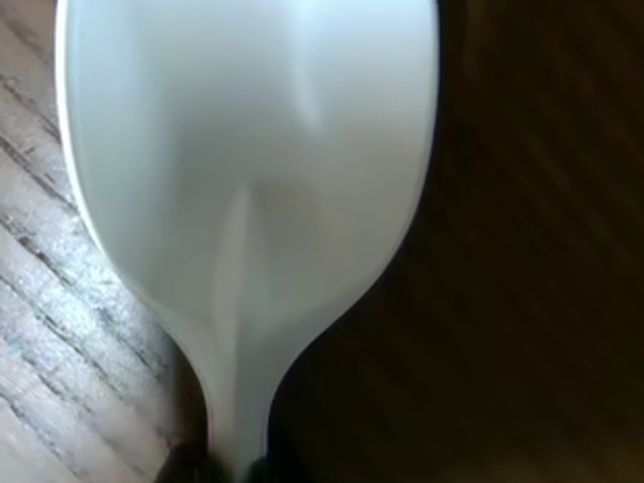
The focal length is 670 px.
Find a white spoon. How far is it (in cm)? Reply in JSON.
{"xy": [248, 9], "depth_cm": 7.2}
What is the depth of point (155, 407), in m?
0.10
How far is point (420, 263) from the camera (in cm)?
8.2
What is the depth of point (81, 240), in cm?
8.7
